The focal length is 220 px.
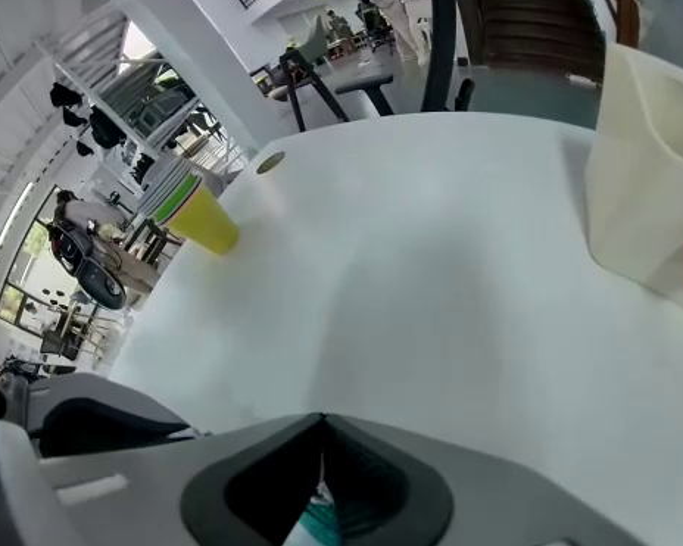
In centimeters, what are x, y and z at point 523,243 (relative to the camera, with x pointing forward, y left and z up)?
(12.8, -12.1, 2.3)

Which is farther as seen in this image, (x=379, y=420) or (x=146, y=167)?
(x=146, y=167)

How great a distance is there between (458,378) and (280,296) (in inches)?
5.78

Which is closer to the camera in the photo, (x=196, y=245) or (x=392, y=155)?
(x=392, y=155)

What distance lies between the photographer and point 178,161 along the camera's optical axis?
0.189 meters

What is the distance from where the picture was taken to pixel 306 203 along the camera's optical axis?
9.73 inches

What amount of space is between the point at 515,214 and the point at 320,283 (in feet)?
0.518

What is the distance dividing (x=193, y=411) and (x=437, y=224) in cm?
26.1

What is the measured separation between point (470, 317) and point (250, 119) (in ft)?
5.123

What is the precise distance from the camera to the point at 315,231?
0.704 ft

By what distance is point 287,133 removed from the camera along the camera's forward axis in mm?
1421

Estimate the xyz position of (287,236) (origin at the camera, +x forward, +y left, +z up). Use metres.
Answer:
(0.228, 0.055, 0.039)

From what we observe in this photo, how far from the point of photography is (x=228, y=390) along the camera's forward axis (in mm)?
152

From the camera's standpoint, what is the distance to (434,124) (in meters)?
0.242

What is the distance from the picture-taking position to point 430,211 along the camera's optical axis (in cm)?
17.4

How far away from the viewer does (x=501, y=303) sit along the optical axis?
0.378 ft

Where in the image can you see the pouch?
[309, 523]

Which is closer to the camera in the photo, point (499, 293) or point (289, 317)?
point (499, 293)
